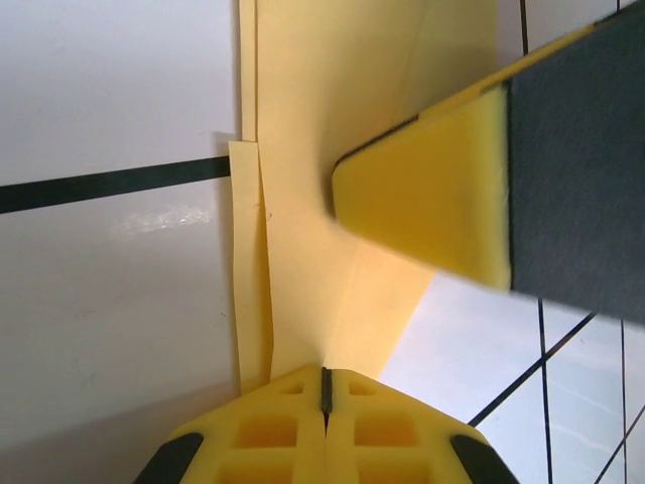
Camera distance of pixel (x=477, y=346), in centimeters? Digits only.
13.9

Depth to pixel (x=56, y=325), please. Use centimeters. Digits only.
6.4

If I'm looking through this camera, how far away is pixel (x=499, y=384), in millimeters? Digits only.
150

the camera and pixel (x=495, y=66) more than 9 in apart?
No

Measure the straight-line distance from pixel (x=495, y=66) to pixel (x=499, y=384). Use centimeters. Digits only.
11.6

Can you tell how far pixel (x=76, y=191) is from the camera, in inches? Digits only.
2.5

